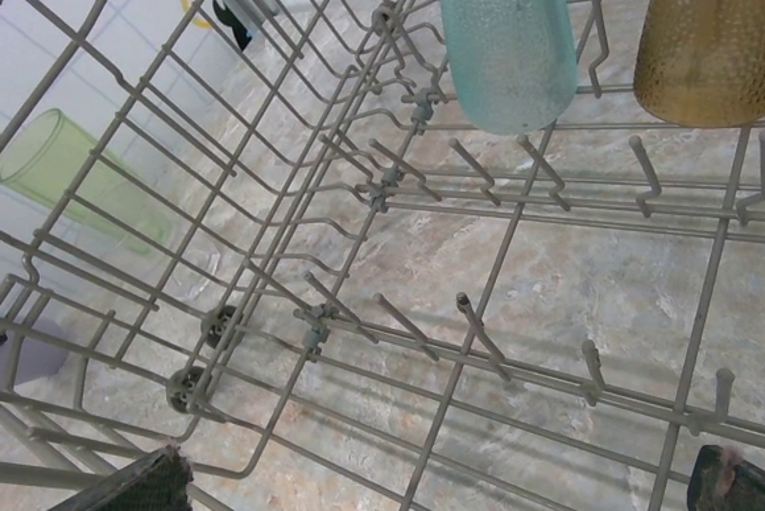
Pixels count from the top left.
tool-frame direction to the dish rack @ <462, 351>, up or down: down
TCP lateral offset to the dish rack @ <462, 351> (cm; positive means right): 1.5
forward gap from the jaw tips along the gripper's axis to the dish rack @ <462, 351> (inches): 6.6
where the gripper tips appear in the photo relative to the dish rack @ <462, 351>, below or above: below
